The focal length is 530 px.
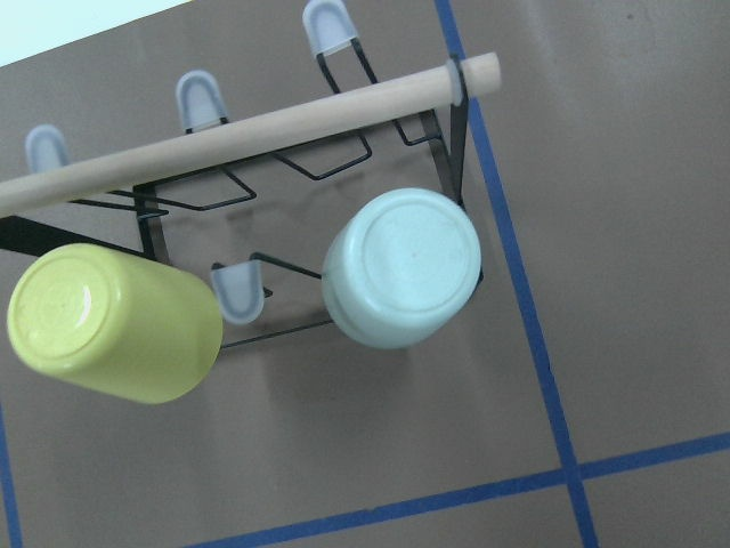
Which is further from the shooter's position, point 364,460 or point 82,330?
point 364,460

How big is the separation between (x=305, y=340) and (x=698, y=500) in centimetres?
27.3

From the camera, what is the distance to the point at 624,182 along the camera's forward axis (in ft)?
1.163

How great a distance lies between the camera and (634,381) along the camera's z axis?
1.124 ft

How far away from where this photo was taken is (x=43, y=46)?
1.413 feet

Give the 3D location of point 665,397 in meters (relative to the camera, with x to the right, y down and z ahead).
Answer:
(0.193, 0.078, 0.339)

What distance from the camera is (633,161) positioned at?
0.355 metres

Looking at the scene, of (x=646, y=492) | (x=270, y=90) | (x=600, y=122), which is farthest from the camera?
(x=270, y=90)

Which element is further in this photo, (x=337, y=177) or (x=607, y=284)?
(x=337, y=177)

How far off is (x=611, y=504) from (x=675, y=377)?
0.091 m

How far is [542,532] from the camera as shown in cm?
34.3

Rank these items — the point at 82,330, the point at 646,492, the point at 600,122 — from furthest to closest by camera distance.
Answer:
the point at 600,122 > the point at 646,492 > the point at 82,330

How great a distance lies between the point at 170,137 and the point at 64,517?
296mm

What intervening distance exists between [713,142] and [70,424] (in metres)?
0.497

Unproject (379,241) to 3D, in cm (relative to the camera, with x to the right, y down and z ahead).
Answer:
(0.6, -1.4, 21.8)

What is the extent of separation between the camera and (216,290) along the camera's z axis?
22.8cm

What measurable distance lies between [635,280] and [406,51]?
0.225 meters

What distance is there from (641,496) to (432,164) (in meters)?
0.256

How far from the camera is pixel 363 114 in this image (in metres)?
0.200

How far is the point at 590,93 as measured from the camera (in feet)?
1.191

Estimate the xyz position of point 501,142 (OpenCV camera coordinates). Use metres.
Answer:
(0.095, -0.093, 0.369)

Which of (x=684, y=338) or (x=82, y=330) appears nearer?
(x=82, y=330)

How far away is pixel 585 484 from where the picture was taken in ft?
1.121
